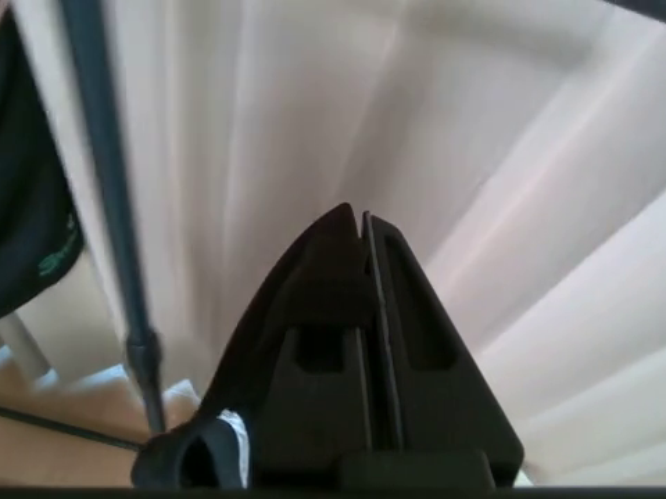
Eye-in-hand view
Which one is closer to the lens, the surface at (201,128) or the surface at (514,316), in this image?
surface at (201,128)

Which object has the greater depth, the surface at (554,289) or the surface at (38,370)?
surface at (38,370)

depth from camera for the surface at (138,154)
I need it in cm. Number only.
53.7

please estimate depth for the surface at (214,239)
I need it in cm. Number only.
55.9

